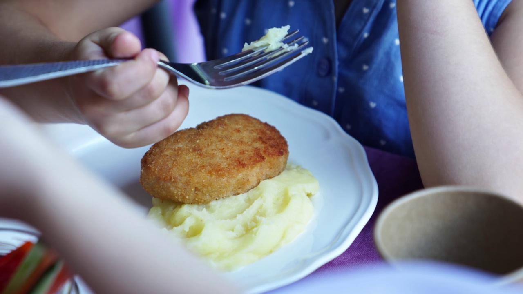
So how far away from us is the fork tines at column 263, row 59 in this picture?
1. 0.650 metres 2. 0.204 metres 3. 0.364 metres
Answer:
3.
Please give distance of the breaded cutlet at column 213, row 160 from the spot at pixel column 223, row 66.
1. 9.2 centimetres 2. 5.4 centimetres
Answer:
2.
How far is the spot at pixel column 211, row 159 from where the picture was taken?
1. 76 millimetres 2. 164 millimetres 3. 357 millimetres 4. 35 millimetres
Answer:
3.
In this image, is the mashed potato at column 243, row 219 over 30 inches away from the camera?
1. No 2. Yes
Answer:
1.
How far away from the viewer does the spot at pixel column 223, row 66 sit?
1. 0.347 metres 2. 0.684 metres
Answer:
1.
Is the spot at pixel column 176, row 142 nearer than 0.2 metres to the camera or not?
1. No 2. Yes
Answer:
1.
